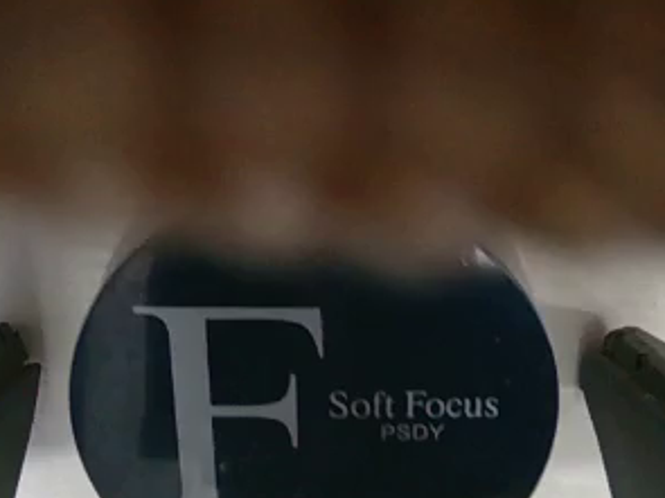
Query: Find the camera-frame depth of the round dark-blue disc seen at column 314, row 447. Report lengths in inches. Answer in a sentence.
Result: The range from the camera to the round dark-blue disc seen at column 314, row 447 is 5.0 inches.
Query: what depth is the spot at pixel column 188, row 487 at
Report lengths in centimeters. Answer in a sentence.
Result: The camera is separated from the spot at pixel column 188, row 487 by 13.1 centimeters.
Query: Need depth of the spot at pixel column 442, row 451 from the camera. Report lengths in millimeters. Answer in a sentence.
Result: Along the camera's viewing axis, the spot at pixel column 442, row 451 is 128 millimeters out.
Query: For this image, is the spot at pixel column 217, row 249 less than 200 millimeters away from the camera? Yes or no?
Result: yes
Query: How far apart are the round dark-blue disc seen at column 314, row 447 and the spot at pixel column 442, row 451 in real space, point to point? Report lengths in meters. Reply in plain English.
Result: Straight-line distance, the round dark-blue disc seen at column 314, row 447 to the spot at pixel column 442, row 451: 0.017 meters.
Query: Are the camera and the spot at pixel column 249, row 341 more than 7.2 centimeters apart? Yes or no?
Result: yes
